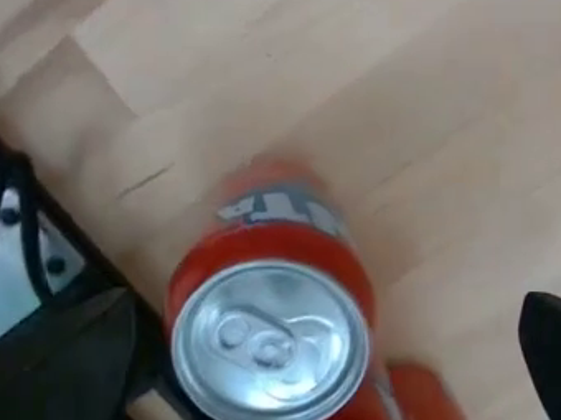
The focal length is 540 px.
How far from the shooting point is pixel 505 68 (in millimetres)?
251

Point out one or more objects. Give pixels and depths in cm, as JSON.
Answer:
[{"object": "end red can", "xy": [269, 340], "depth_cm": 14.3}]

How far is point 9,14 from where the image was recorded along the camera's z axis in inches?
9.43

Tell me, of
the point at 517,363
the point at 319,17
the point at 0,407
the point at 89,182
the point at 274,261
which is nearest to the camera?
the point at 0,407

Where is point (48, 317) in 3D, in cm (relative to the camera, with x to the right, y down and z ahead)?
(-11.3, 5.2, 25.3)

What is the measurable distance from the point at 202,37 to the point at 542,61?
6.14 inches

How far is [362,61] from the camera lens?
24.9 centimetres

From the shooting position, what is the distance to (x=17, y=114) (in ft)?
0.831

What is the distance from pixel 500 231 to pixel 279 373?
0.173 metres

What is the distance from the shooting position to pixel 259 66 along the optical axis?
24.9 centimetres

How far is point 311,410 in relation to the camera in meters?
0.148

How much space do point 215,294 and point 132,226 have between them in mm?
144

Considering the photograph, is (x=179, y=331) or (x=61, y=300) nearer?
(x=179, y=331)

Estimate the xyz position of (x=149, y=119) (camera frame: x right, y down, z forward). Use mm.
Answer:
(-63, -43, 255)

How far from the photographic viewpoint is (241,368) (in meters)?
0.145

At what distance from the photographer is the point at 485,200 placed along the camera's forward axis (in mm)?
268

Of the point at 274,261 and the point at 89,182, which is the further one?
the point at 89,182
